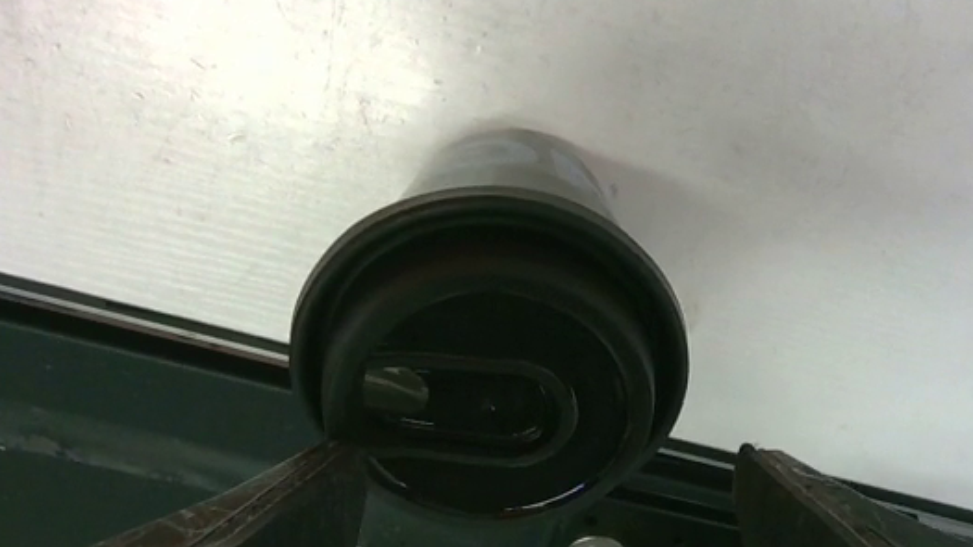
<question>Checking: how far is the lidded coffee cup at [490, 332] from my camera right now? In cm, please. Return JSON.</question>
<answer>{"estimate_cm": 13.2}</answer>
